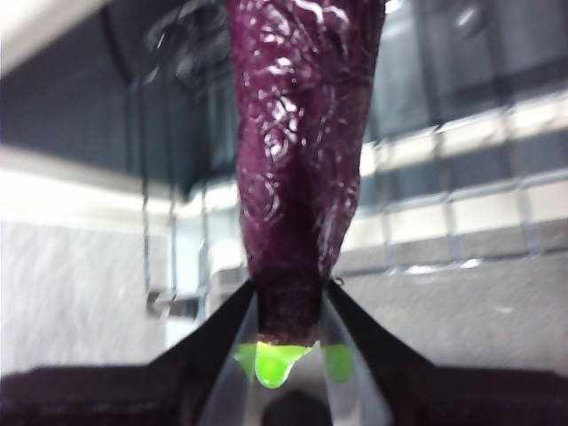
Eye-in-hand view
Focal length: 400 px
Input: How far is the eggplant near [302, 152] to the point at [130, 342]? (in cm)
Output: ~29.4 centimetres
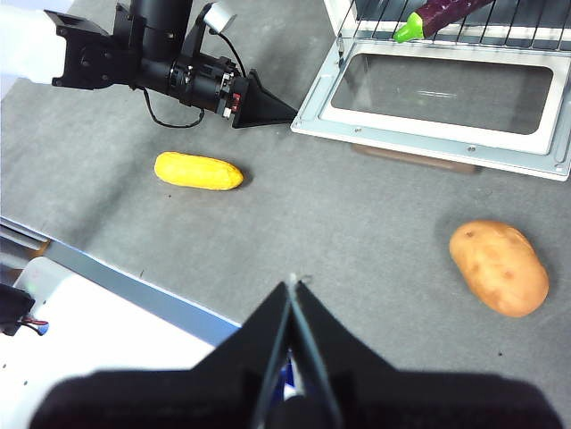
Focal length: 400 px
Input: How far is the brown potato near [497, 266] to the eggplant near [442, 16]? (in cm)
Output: ~25.7 centimetres
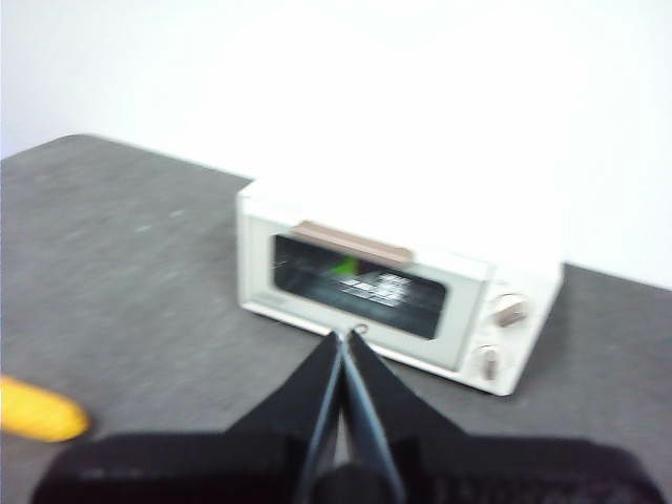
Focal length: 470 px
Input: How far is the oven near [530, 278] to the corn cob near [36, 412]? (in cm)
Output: ~50.8 centimetres
